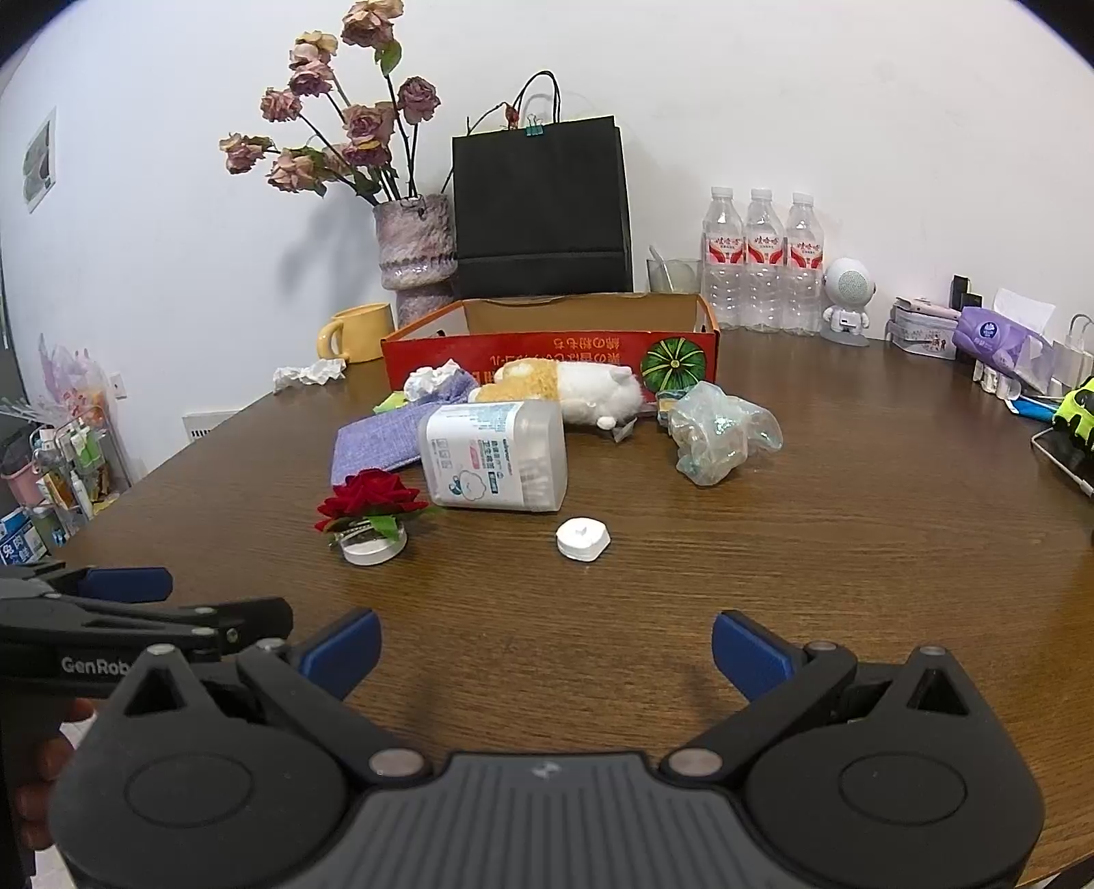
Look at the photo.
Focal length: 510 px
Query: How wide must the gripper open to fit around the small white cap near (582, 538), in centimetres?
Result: 3.0
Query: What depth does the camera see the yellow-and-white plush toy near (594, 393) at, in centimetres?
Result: 39.0
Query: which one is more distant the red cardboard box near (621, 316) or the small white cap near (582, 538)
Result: red cardboard box
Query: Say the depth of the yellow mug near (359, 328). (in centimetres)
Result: 69.7
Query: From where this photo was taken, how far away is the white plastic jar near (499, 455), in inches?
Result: 11.7
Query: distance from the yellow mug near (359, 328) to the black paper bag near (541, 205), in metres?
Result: 0.322
